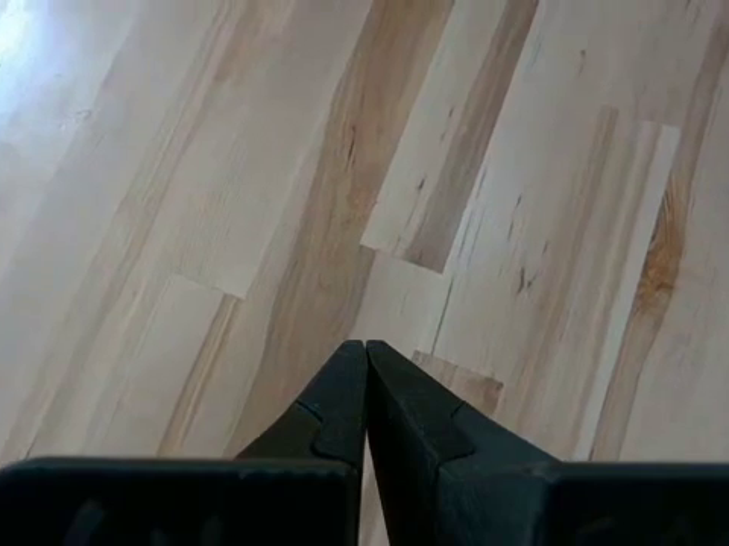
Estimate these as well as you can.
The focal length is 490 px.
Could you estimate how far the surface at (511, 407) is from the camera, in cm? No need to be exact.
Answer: That's 23 cm.
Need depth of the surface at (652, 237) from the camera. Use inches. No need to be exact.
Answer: 10 in.
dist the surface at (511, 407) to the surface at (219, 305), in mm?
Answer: Roughly 151 mm in a straight line.
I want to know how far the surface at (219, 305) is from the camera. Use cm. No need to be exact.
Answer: Looks like 25 cm.
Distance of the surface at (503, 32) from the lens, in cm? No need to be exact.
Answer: Somewhere near 28 cm.
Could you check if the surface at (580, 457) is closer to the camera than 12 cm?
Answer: no
